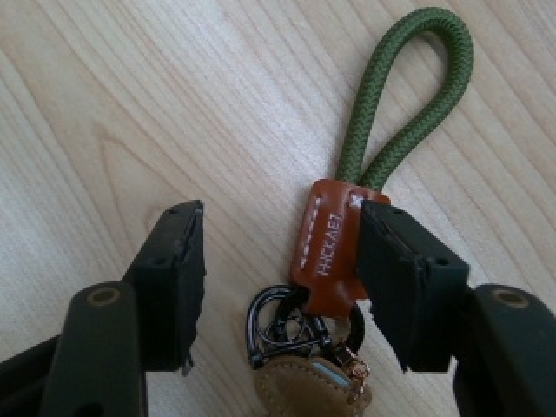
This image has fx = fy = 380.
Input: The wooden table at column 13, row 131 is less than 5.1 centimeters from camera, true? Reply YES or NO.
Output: NO
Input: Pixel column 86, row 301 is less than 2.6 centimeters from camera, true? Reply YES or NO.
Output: NO
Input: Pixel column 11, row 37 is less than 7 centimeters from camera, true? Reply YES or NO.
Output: NO
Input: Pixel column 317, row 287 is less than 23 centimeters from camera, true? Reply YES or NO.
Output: YES
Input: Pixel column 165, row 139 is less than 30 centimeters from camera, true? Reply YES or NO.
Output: YES
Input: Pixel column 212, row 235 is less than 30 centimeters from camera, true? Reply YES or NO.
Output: YES
